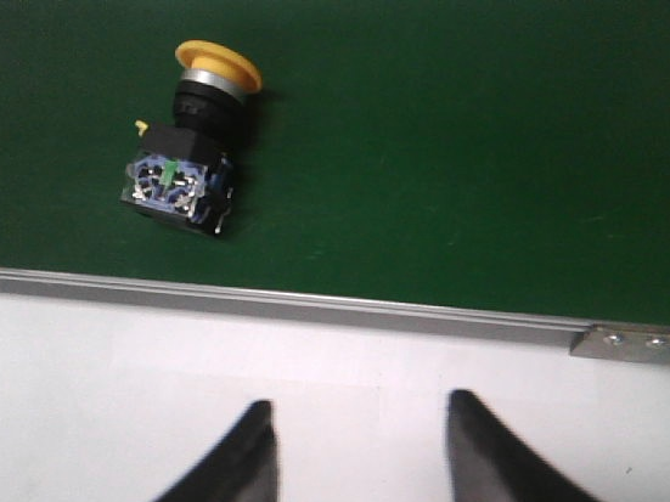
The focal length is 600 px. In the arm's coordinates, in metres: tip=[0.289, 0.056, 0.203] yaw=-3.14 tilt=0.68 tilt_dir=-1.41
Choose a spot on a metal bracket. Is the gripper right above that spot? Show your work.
Metal bracket: at (629, 343)
Going straight down, the gripper lands at: (420, 457)
Offset right in the image ≈ 0.091 m
Offset up in the image ≈ 0.044 m
Image right, in the arm's axes = (cos(yaw), sin(yaw)) = (cos(-3.14), sin(-3.14)) = (-1.000, -0.002)
Image up, in the arm's axes = (-sin(yaw), cos(yaw)) = (0.002, -1.000)
Move = offset right × image right + offset up × image up = 0.091 × (-1.000, -0.002) + 0.044 × (0.002, -1.000) = (-0.091, -0.044) m
Goal = tip + move = (0.289, 0.056) + (-0.091, -0.044) = (0.198, 0.012) m
Distance to move = √((-0.091)² + (-0.044)²) = 0.101 m
Lined up (within 0.02 m)? 0.101 ≥ 0.02, so no
